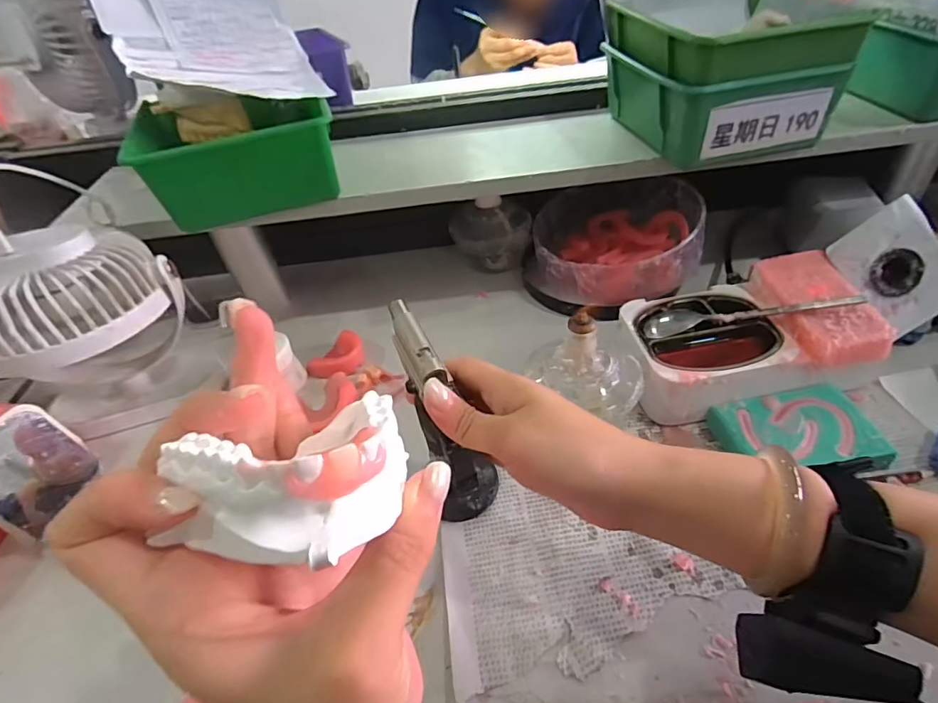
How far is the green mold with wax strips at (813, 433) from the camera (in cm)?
38.0
